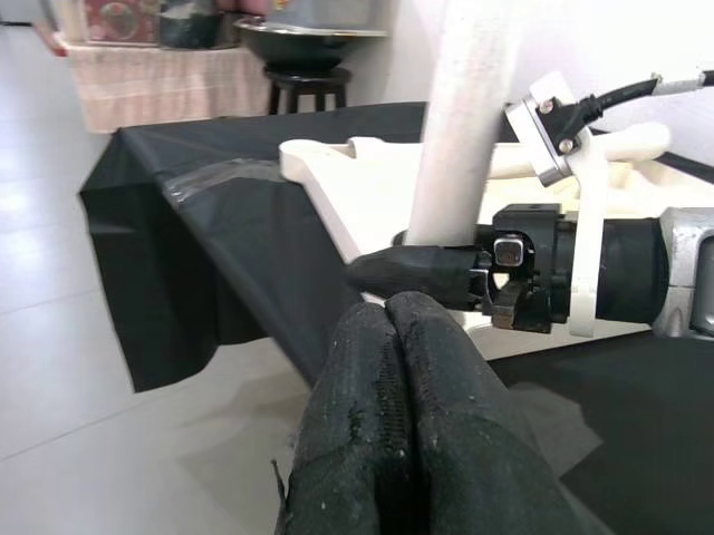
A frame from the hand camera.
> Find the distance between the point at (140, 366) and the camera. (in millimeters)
766 millimeters or so.
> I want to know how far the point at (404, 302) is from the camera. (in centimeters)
It's roughly 9 centimeters from the lens.
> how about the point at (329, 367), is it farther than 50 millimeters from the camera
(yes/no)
Yes
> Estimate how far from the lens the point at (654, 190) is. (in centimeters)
Its depth is about 49 centimeters.
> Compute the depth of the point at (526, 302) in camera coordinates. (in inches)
Estimated at 8 inches.
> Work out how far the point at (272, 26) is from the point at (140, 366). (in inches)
Approximately 32 inches.
